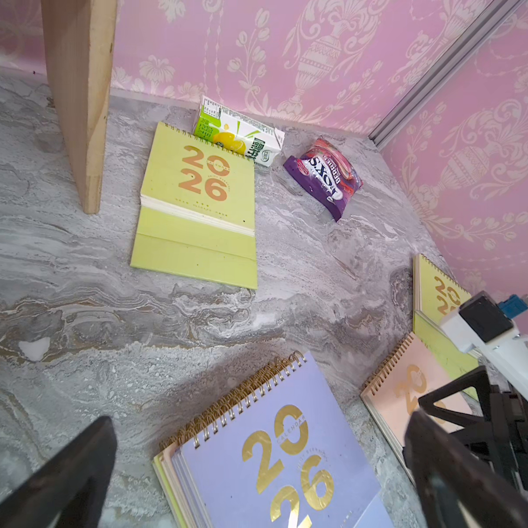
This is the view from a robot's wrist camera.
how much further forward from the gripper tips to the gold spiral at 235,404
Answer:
11 cm
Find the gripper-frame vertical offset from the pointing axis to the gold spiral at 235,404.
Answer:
Down by 13 cm
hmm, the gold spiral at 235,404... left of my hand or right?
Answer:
Left
